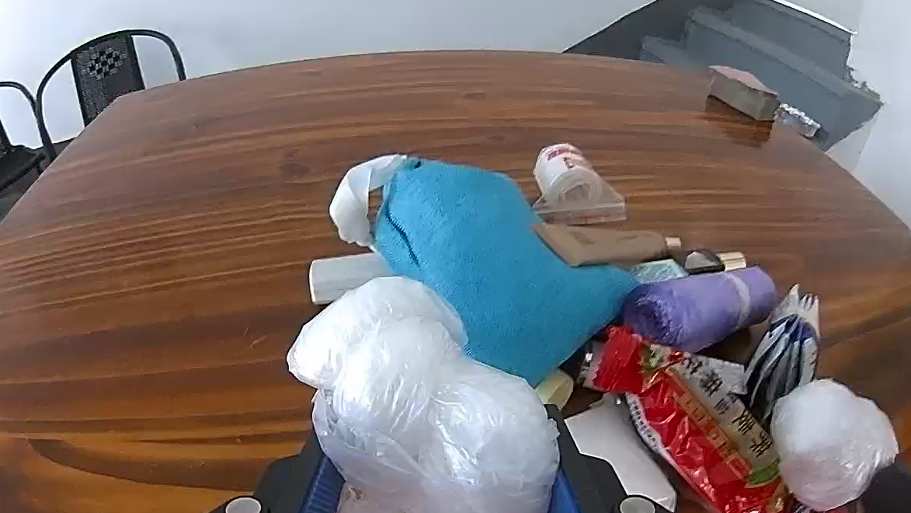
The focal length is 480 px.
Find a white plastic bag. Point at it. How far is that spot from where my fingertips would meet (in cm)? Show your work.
Where the fingertips would meet: pixel (433, 420), depth ≈ 13.1 cm
White plastic bag: pixel (444, 441), depth ≈ 9.3 cm
Ahead = object depth - fingertip depth = 9.3 - 13.1 = -3.8 cm
Right of the fingertips ≈ 0.2 cm
Down from the fingertips ≈ -0.6 cm
Straight-line distance = √(ahead² + right² + down²) = √((-3.8)² + 0.2² + (-0.6)²) = 3.9 cm
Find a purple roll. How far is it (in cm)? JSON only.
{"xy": [695, 311], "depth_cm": 18.1}
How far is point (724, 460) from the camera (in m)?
0.144
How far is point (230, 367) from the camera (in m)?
0.212
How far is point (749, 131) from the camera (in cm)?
48.1
